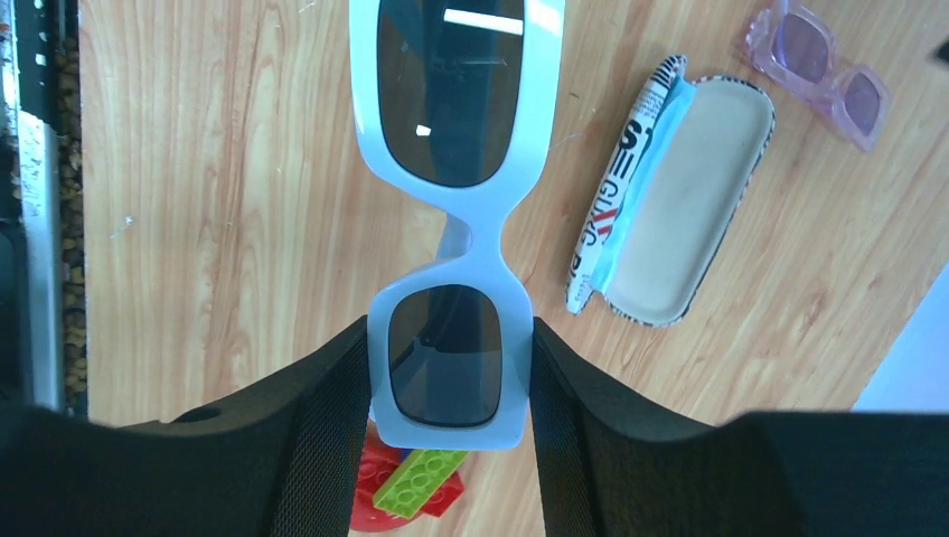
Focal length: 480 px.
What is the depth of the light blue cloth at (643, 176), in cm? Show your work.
Actual size ≈ 13.3 cm
Endpoints: (593, 288), (687, 82)
Size in pixels = √((687 - 593)² + (288 - 82)²) = 226 px
Distance from the camera = focal length × actual size / size in pixels = 480 × 13.3 / 226 = 28.2 cm
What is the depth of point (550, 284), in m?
0.34
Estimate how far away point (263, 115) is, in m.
0.24
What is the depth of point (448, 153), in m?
0.11
